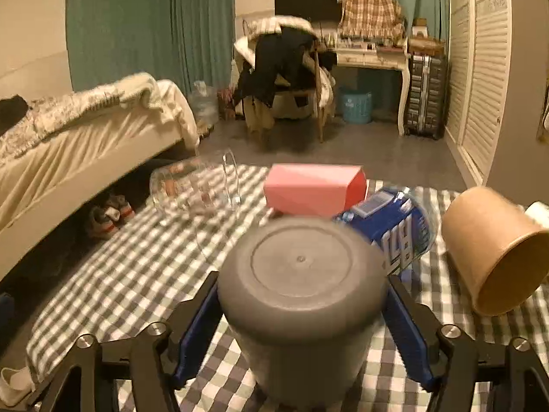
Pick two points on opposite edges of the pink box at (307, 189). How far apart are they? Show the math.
Physical size: about 10.3 cm
Edges: (264, 188), (366, 192)
Size in pixels = sqrt((366 - 264)^2 + (192 - 188)^2) = 102 px
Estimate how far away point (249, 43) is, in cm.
144.1
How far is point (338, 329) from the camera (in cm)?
8.0
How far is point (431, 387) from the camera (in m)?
0.06
